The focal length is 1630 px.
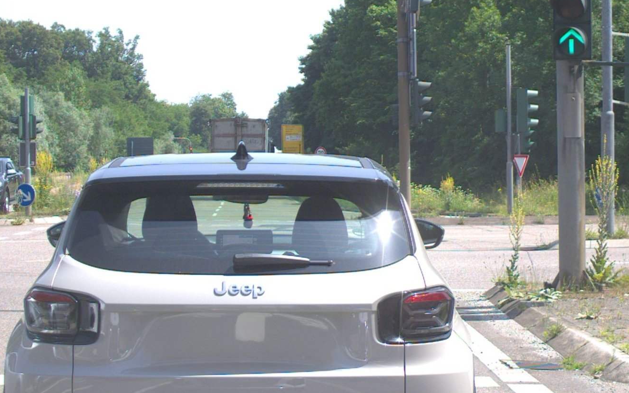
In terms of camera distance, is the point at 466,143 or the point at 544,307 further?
the point at 466,143

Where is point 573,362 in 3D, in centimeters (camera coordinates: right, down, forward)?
(199, 127, 1256)

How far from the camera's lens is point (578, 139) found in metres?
64.0

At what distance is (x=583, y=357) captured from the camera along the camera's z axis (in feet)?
41.0

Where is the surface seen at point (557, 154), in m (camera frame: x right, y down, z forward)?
(9.86, -1.71, 66.41)

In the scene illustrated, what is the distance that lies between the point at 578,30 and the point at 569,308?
5042 centimetres

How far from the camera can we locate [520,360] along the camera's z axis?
1261cm

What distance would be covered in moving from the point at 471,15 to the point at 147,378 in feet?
215

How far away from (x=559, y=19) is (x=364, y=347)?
194 ft

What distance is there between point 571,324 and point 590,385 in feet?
8.86

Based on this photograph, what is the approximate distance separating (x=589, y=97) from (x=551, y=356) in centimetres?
5173

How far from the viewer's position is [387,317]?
5610mm

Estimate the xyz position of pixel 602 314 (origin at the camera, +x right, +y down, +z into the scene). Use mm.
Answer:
(2564, 1040, 14573)

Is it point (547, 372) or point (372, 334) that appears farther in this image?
point (547, 372)

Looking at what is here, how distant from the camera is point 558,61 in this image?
209ft

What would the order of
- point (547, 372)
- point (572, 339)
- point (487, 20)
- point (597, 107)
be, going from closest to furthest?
point (547, 372)
point (572, 339)
point (597, 107)
point (487, 20)

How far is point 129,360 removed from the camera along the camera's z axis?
560cm

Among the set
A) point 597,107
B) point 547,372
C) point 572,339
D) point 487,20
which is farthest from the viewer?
point 487,20

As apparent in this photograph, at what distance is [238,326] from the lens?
557 cm

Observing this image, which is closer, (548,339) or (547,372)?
(547,372)

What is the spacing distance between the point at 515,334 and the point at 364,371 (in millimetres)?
9074

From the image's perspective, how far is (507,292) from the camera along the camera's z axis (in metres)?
17.7

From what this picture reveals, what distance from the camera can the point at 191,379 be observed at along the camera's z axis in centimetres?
558
